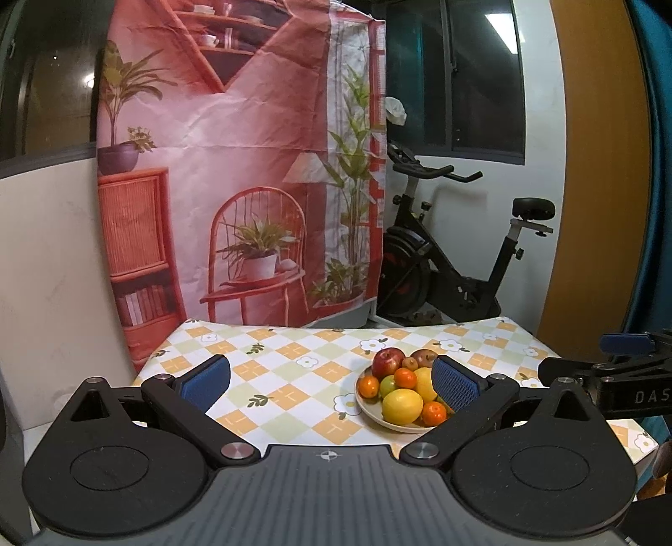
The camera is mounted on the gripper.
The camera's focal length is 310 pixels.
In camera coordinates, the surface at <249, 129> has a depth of 94.7cm.
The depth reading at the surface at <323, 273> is 140.3cm.
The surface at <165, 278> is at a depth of 87.0cm.
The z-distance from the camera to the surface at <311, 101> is 109.9cm.
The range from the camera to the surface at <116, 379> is 106.1cm.
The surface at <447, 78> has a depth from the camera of 165.7cm.
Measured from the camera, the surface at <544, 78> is 108.8cm away.
